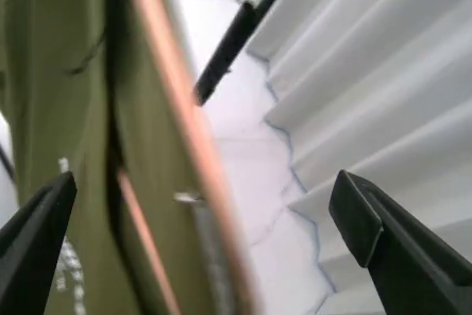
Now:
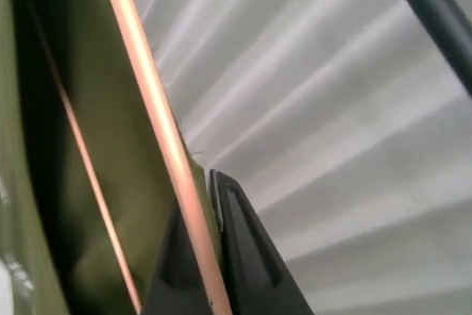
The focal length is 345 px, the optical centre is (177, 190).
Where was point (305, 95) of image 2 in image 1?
[454, 123]
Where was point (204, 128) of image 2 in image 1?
[317, 146]
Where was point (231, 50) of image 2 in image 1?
[361, 64]
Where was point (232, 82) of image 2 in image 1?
[357, 99]
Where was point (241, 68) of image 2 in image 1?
[371, 85]
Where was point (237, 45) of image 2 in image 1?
[369, 59]
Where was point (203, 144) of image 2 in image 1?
[314, 162]
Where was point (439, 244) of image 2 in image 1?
out of view
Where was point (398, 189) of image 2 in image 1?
out of view
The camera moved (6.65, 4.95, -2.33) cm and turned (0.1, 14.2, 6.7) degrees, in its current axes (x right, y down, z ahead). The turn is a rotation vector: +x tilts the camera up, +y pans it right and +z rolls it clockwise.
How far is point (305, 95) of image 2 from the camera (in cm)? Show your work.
In image 1: (454, 123)
Lens distortion: too large to triangulate
Depth by eye ≈ 105.4 cm
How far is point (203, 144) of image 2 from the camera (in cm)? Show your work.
In image 1: (314, 162)
Lens distortion: small
With the camera's turn undone = (314, 162) rotated by (-0.1, -14.2, -6.7) degrees = (219, 154)
Parallax in x = 219 − 203 = 16 px
Pixels from centre = 219 − 177 = 42 px
Depth = (focal length × move right − pixels from centre × move ahead) ÷ parallax = (345 × 6.65 − 42 × (-2.33)) ÷ 16 = (2294.25 − (-97.86)) ÷ 16 = 2392.11 ÷ 16 = 149.5 cm
